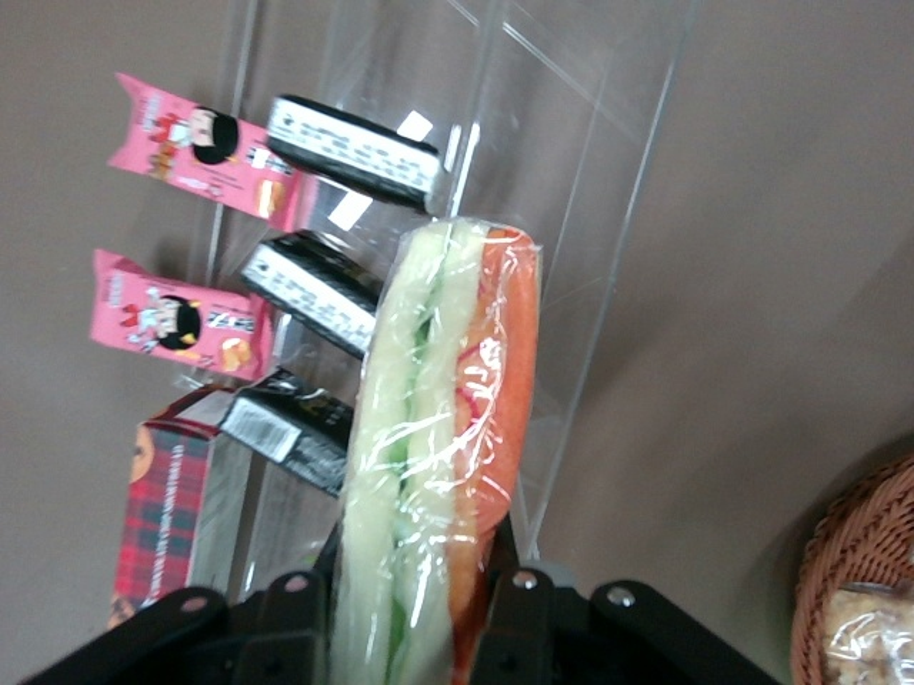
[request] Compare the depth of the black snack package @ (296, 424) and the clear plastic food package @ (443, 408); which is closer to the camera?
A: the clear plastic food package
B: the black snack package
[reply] A: the clear plastic food package
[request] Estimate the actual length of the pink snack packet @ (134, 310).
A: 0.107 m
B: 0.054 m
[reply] A: 0.107 m
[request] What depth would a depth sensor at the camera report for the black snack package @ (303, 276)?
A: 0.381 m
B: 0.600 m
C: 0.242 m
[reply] C: 0.242 m
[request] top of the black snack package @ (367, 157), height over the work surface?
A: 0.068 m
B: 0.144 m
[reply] B: 0.144 m
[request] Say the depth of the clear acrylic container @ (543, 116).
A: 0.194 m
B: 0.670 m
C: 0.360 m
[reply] C: 0.360 m
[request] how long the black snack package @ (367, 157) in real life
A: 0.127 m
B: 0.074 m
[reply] B: 0.074 m
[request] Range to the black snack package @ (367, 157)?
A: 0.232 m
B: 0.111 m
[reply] A: 0.232 m
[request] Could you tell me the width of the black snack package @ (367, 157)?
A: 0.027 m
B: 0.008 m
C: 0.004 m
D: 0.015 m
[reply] A: 0.027 m
